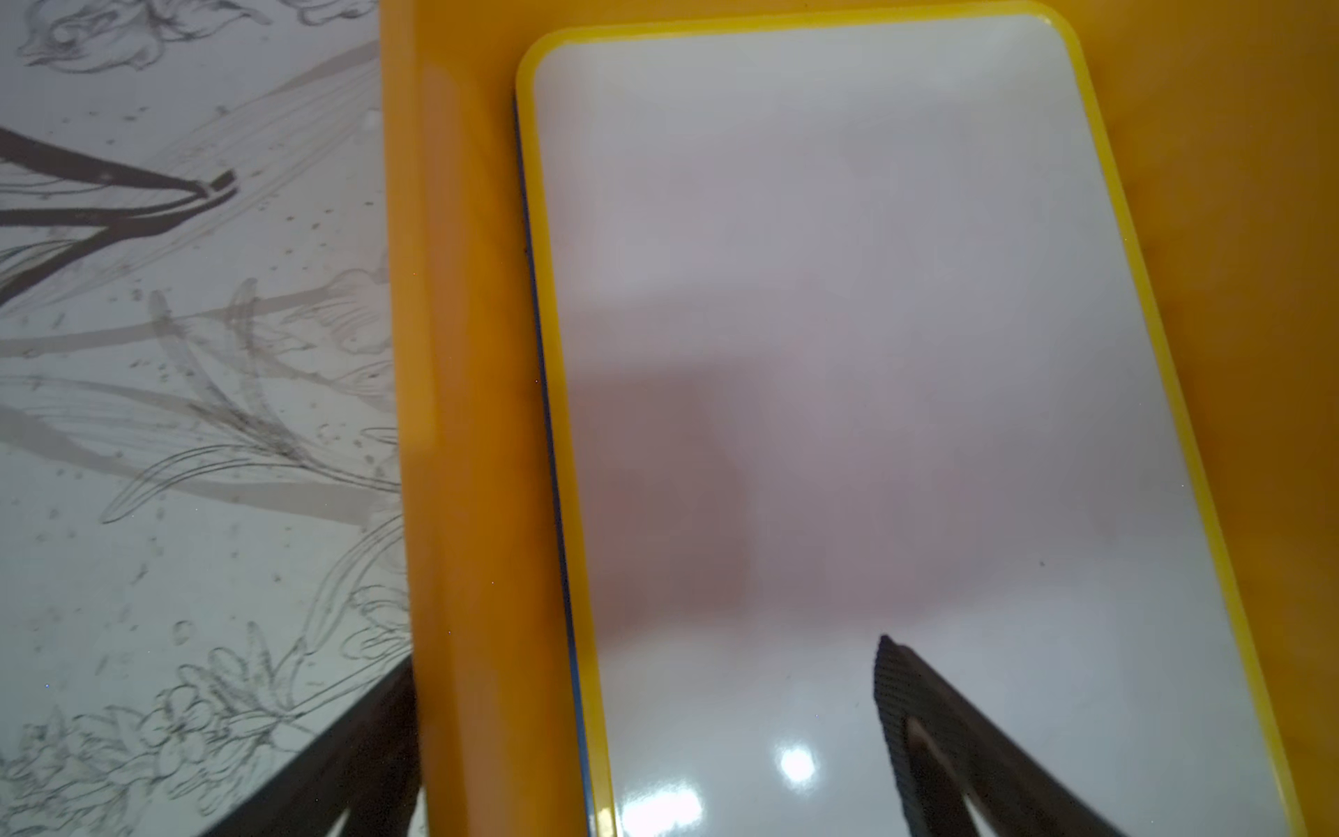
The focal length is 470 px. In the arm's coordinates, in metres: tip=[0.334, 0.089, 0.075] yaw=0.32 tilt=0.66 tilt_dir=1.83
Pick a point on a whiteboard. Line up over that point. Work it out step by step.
Whiteboard: at (867, 440)
Where the gripper would land: (652, 614)
Gap right in the image ~ 0.075 m
Gap up in the image ~ 0.054 m
Image right, in the arm's axes = (cos(yaw), sin(yaw)) = (cos(0.32), sin(0.32)) = (0.949, 0.315)
Image up, in the arm's axes = (-sin(yaw), cos(yaw)) = (-0.315, 0.949)
Move = gap right * image right + gap up * image up = 0.075 * (0.949, 0.315) + 0.054 * (-0.315, 0.949) = (0.054, 0.075) m
Target = tip + move = (0.334, 0.089) + (0.054, 0.075) = (0.388, 0.164) m
Length of the move = sqrt(0.054**2 + 0.075**2) = 0.092 m
Lined up already (within 0.02 m)? 0.092 >= 0.02, so no
